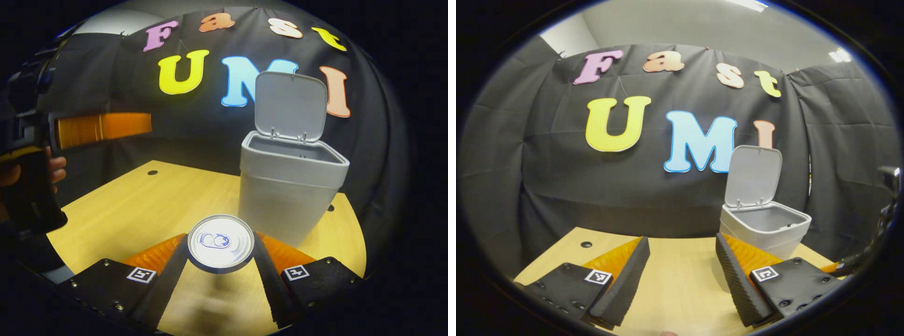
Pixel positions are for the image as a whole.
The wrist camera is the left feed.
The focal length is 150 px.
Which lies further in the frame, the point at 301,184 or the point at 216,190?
the point at 216,190

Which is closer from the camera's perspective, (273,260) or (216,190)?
(273,260)

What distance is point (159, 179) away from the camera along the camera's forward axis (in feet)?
2.025

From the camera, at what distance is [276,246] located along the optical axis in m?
0.108

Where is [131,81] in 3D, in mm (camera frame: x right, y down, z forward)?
(-525, -574, 592)

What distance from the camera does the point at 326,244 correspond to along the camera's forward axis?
32.2cm

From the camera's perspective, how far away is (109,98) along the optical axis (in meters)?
0.578

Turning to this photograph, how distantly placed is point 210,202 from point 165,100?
614mm

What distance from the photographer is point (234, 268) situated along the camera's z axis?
0.101m

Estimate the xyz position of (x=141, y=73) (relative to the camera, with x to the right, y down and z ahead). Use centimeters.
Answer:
(-46.8, -62.9, 58.7)

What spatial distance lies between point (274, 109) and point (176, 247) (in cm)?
37.7

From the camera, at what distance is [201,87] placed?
59.3 cm

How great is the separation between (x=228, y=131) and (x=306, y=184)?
0.506m

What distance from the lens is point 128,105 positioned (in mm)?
650

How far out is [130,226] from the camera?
351mm

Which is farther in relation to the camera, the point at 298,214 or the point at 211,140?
the point at 211,140

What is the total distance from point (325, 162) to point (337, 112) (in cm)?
54.4
